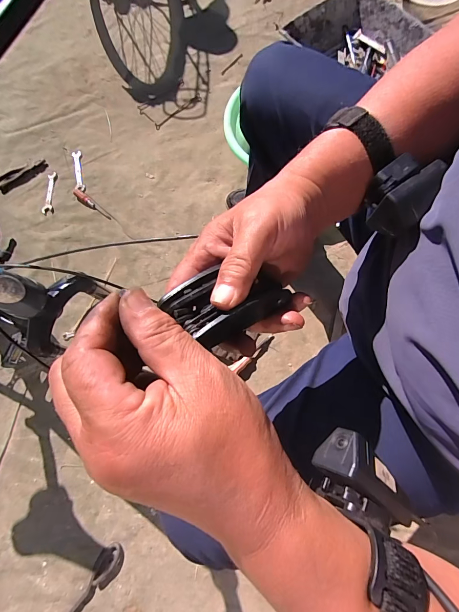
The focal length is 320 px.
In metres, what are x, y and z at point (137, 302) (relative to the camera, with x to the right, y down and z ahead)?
(-0.046, -0.002, 0.162)

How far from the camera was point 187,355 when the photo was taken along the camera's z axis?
0.154 m

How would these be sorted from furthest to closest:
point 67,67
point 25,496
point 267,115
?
point 67,67 → point 25,496 → point 267,115

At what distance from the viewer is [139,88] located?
1.091 meters

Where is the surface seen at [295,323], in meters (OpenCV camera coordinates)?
(0.045, 0.012, 0.221)

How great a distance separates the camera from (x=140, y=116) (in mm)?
1045

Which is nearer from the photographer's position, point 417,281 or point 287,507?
point 287,507

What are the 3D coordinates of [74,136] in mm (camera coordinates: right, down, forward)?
(-501, -547, 1039)

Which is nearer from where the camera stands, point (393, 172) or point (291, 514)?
point (291, 514)

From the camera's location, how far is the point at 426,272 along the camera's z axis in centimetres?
22.5

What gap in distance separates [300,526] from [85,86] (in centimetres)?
138.3

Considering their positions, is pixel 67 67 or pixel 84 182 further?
pixel 67 67

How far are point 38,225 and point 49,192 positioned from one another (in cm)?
11.7

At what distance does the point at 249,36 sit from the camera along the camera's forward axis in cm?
110.9

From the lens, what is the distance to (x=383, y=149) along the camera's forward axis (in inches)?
9.71

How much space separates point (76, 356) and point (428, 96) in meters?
0.295

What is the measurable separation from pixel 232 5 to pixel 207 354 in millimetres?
1478

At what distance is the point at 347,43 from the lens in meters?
0.990

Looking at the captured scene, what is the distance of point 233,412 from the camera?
0.145 meters

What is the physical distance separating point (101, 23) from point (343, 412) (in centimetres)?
154.1

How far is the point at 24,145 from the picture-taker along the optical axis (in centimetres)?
103.3

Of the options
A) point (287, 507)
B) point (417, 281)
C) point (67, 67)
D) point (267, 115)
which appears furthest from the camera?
point (67, 67)

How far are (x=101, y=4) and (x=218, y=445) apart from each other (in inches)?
65.36
